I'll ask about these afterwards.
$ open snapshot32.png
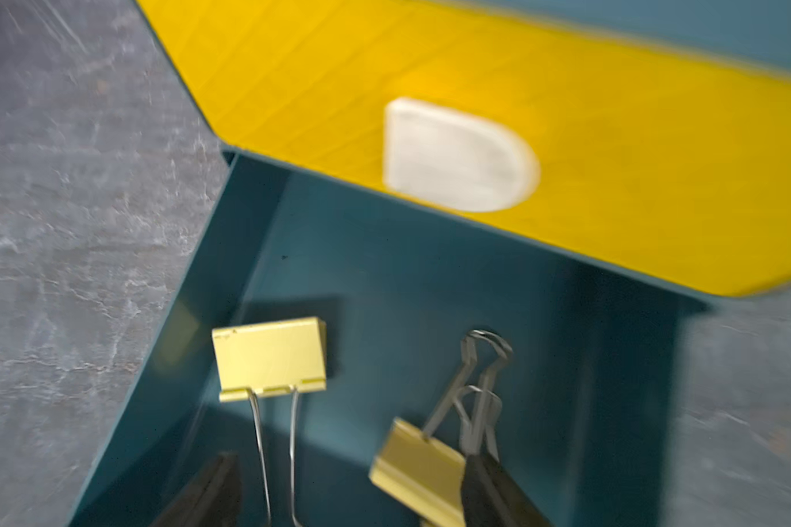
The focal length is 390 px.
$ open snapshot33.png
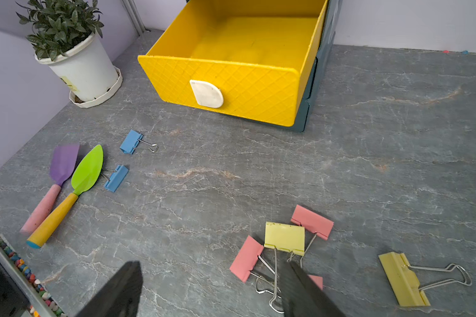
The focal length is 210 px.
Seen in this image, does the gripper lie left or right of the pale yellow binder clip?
Left
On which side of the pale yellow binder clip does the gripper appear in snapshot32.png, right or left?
Right
